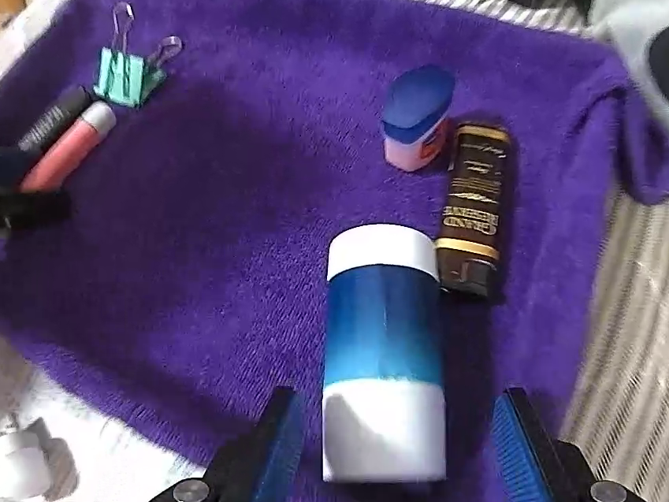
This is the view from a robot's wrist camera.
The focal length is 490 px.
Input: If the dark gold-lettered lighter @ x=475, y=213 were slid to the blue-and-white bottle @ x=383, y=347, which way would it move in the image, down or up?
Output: down
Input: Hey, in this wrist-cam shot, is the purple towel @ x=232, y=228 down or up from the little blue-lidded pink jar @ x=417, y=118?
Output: down
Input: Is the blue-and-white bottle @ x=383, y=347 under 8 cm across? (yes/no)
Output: yes
